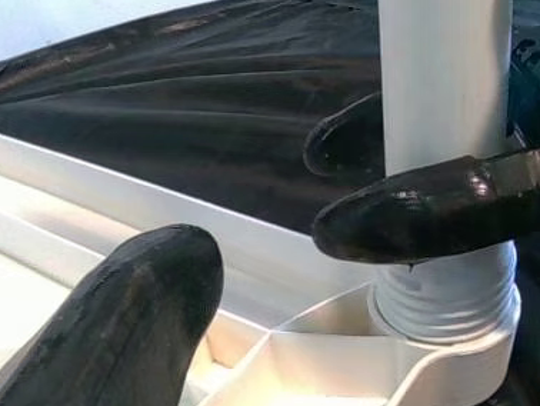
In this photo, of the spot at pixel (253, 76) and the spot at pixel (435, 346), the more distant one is the spot at pixel (253, 76).
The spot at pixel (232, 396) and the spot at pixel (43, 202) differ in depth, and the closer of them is the spot at pixel (232, 396).
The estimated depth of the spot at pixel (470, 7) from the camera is 6 in.
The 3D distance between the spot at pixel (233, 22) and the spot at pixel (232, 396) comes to 22 in.
